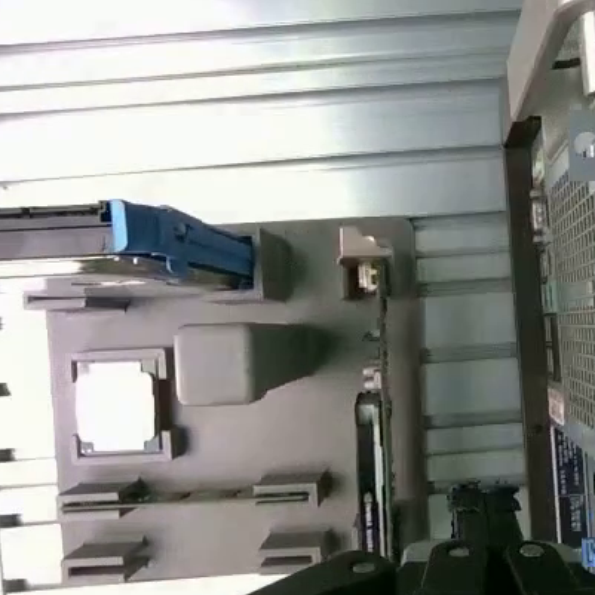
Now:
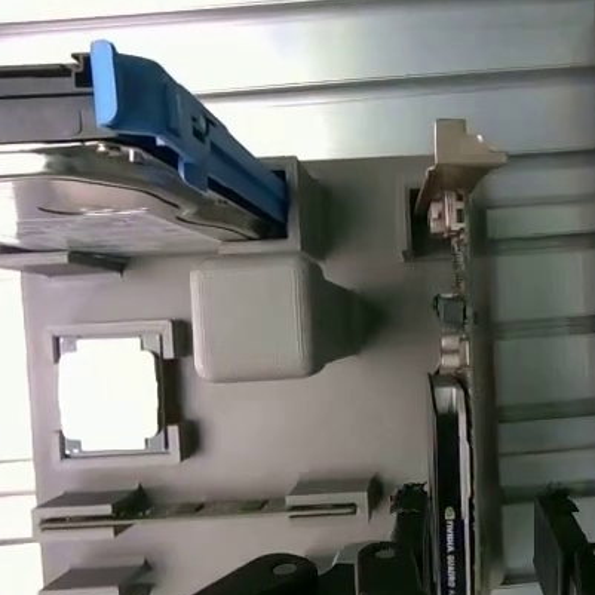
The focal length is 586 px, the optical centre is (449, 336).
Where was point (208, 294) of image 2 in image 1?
[186, 348]
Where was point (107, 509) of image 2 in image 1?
[114, 496]
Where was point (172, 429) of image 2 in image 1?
[165, 434]
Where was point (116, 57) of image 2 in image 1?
[127, 209]
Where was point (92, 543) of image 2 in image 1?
[102, 523]
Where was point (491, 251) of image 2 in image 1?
[418, 293]
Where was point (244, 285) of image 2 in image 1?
[208, 344]
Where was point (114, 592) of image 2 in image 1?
[120, 562]
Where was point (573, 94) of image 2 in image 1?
[484, 168]
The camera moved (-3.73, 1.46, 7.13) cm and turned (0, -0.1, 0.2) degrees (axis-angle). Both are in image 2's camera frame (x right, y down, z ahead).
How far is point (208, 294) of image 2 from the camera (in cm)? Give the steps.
In image 1: (186, 348)
Lens distortion: small
Without the rotation = (186, 348) rotated by (0, 0.1, -0.2) degrees = (187, 349)
Disparity in y = 349 - 294 = 55 px
Pixels from centre = 349 - 336 = 13 px
Depth = (focal length * move down - pixels from centre * move ahead) / disparity = (586 * 1.46 - 13 * 7.13) / 55 = (855.56 - 92.69) / 55 = 762.87 / 55 = 13.9 cm
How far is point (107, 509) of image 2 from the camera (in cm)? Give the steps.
In image 1: (114, 496)
Lens distortion: small
Without the rotation = (114, 496) rotated by (0, 0.1, -0.2) degrees = (116, 497)
Disparity in y = 497 - 509 = -12 px
Pixels from centre = 497 - 336 = 161 px
Depth = (focal length * move down - pixels from centre * move ahead) / disparity = (586 * 1.46 - 161 * 7.13) / (-12) = (855.56 - 1147.93) / (-12) = -292.37 / (-12) = 24.4 cm
